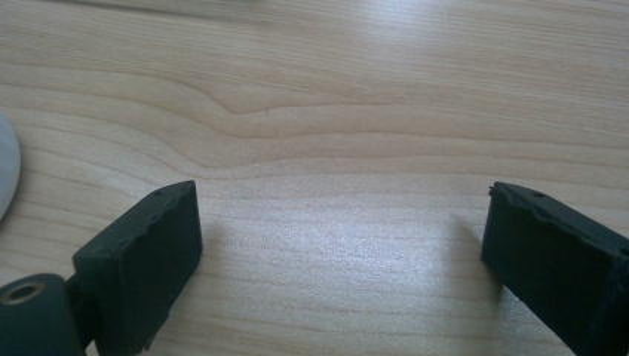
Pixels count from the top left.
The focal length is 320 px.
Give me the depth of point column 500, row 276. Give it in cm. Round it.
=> Around 9 cm.
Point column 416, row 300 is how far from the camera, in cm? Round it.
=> Approximately 9 cm.
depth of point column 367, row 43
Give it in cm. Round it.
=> Its depth is about 14 cm.
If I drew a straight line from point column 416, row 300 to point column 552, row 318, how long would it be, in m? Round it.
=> Somewhere around 0.03 m.
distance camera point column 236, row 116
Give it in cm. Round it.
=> I'd say 12 cm.
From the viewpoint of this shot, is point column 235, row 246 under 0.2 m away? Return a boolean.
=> true
